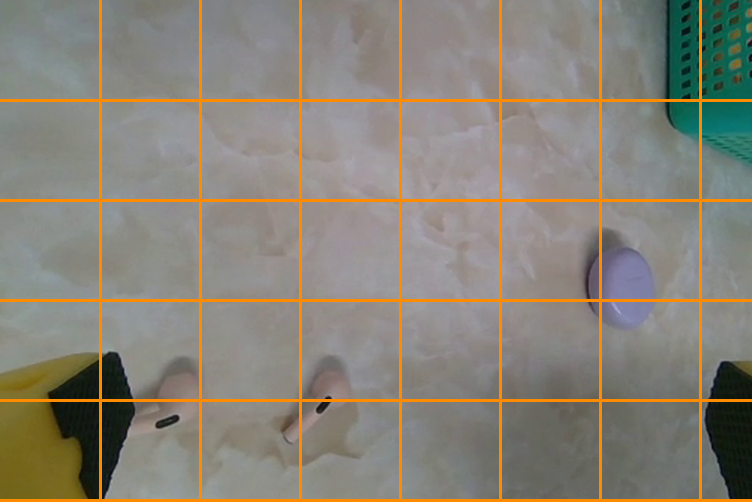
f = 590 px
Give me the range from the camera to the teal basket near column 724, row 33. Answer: 0.396 meters
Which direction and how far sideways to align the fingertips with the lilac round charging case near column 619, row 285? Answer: 0.118 meters right
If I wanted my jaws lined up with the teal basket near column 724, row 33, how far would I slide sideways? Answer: 0.207 meters right
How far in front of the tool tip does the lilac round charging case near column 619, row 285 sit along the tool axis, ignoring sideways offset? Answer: 0.213 meters
